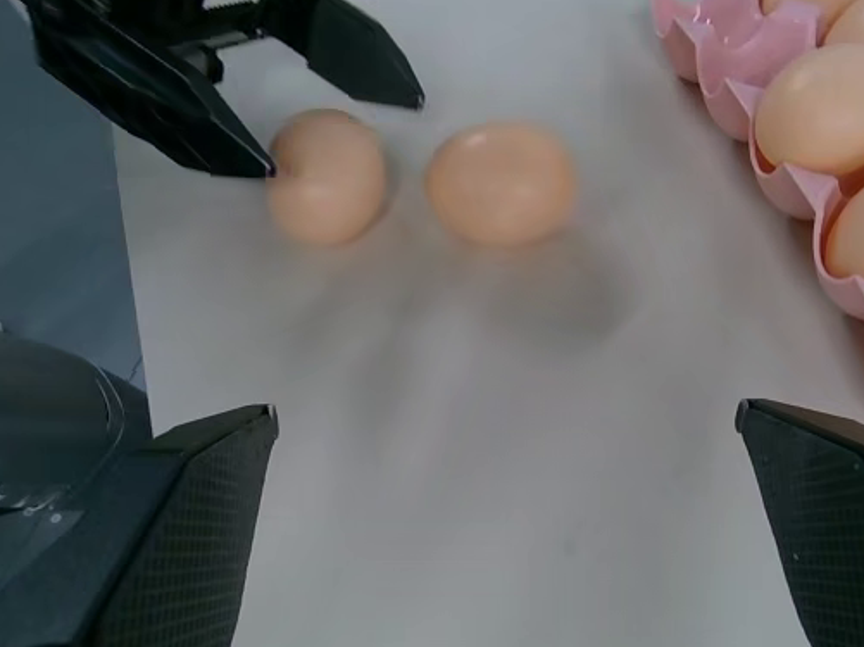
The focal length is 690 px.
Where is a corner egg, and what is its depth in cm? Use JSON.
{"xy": [833, 111], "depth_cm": 21.1}
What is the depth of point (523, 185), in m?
0.224
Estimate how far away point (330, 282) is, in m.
0.236
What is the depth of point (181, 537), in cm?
6.8
